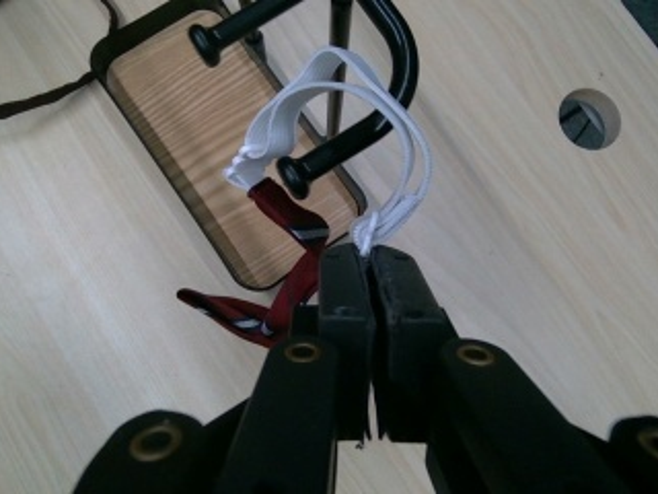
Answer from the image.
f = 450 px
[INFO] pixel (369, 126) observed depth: 10.1 cm.
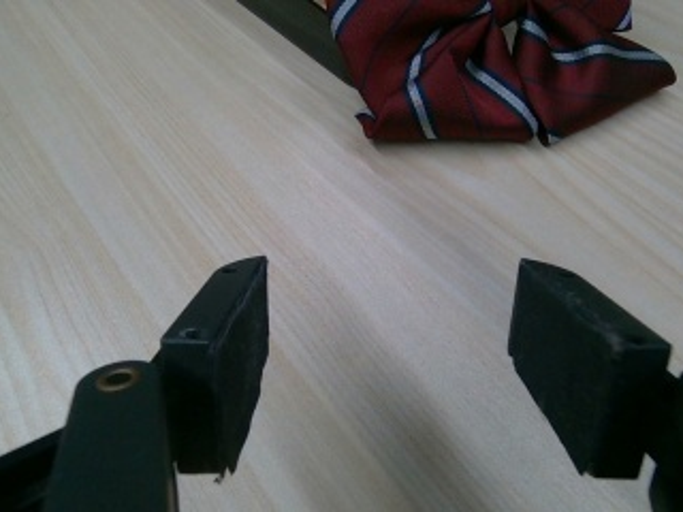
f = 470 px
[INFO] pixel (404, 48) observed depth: 18.0 cm.
